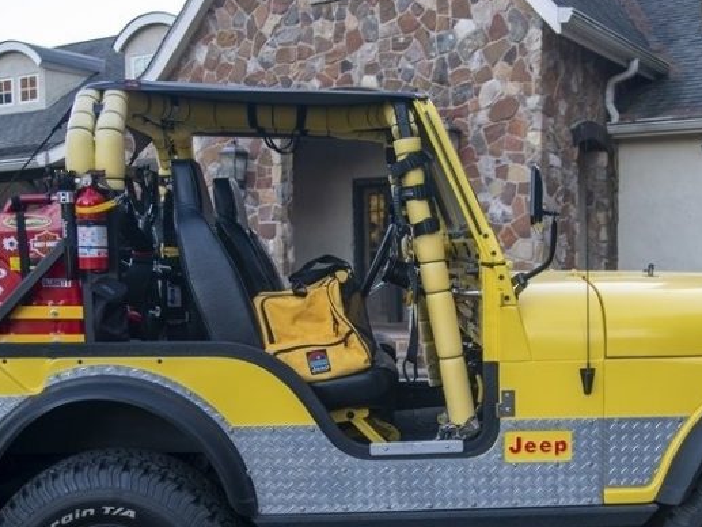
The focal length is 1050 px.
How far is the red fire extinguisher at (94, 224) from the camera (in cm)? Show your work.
Edges: (95, 187), (87, 273)
Physical size ≈ 31.7 cm
Size in the image = √((95 - 87)² + (273 - 187)²) = 86 px
Distance from the camera = focal length × physical size / size in the image = 1050 × 31.7 / 86 = 387.0 cm
